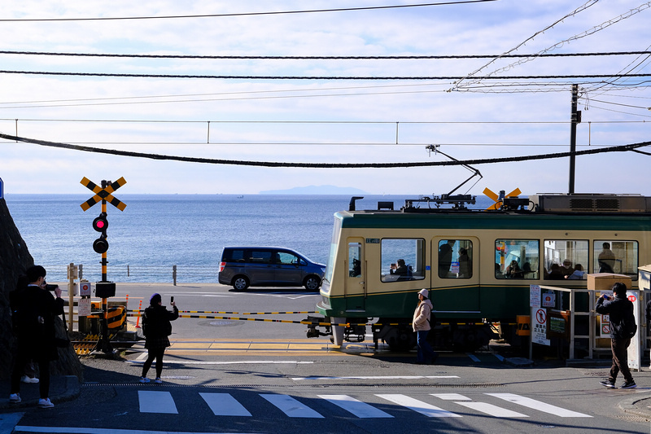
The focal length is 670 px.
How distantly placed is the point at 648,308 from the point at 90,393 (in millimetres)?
8548

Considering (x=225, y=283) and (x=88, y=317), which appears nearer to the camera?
(x=88, y=317)

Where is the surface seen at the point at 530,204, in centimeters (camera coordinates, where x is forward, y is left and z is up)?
(1680, -512, 30)

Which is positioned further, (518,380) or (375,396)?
(518,380)

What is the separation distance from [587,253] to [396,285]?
4527mm

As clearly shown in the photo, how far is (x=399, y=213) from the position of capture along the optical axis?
15.6 metres

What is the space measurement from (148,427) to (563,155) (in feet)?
35.6

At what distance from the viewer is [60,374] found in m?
10.6

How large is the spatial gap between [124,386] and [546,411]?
21.1 ft

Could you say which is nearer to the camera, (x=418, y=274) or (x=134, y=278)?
(x=418, y=274)

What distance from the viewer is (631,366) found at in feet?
41.0

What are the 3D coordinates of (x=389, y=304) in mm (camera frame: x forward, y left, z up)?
(15367, -1456, -1985)

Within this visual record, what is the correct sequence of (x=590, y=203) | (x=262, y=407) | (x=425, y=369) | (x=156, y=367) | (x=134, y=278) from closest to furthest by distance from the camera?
(x=262, y=407), (x=156, y=367), (x=425, y=369), (x=590, y=203), (x=134, y=278)

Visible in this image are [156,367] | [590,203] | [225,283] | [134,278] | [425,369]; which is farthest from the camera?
[134,278]

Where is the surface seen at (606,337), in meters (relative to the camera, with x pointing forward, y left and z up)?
(14.09, -5.88, -2.52)

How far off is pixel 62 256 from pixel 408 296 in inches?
2715

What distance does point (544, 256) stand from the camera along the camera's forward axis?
15656 mm

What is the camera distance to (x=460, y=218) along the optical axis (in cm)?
1562

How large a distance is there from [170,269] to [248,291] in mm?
36001

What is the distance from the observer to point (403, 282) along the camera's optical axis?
15453 millimetres

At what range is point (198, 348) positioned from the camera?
16062mm

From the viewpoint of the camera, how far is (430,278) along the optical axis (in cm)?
1544

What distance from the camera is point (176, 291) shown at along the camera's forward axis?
1094 inches
